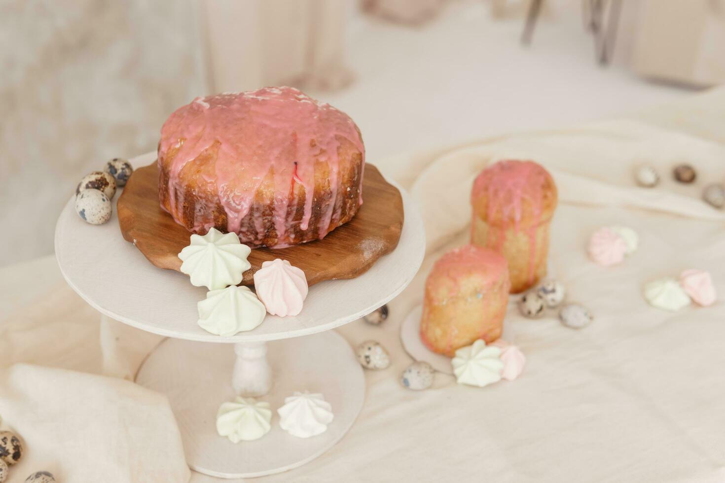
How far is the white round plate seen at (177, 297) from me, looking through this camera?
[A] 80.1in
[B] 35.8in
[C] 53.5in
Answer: [B]
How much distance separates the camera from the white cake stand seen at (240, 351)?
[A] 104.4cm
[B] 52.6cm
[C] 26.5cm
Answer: [A]
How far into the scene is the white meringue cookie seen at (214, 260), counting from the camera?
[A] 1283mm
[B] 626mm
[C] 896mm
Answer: [C]
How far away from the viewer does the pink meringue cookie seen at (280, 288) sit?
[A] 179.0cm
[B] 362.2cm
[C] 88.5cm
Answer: [C]
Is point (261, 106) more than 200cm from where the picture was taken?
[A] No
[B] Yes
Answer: [A]
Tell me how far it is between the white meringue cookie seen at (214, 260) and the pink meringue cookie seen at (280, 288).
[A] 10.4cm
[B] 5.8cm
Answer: [B]
